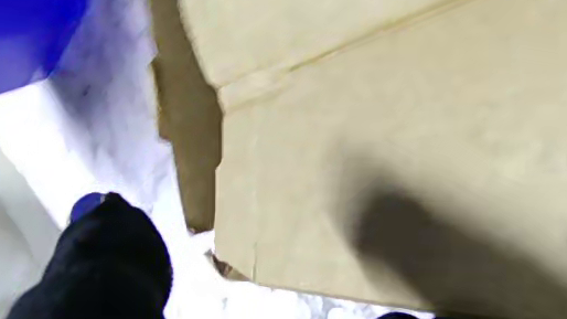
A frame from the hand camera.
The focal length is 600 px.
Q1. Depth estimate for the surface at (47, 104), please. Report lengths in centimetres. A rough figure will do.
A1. Looks like 44 cm.

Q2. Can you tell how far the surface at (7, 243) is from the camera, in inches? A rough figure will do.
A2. That's 30 in.

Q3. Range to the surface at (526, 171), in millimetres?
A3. Looks like 110 mm.

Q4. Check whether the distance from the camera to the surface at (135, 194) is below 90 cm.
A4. Yes

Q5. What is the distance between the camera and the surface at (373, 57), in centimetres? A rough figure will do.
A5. Around 14 cm.

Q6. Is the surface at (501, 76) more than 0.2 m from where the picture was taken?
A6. No

